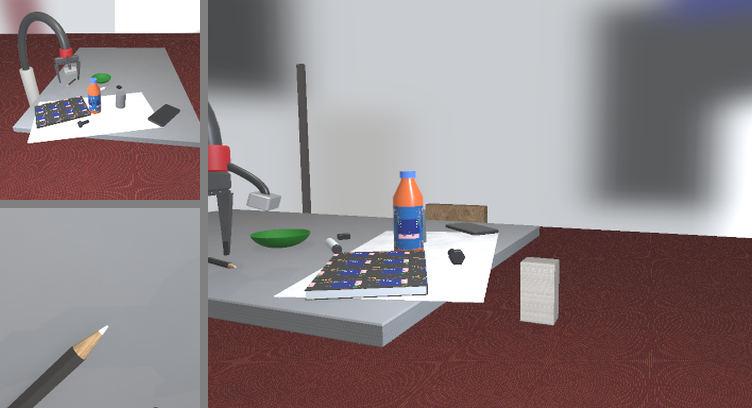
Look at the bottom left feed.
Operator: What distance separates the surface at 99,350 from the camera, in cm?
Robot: Approx. 11.6 centimetres.
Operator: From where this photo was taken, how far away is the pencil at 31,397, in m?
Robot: Approx. 0.105 metres.
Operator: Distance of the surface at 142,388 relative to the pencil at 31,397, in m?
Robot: Approx. 0.063 metres.
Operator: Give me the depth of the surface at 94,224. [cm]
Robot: Approx. 9.7 centimetres.
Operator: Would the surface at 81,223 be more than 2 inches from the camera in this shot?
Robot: Yep.
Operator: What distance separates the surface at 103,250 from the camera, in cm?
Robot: Approx. 10.2 centimetres.
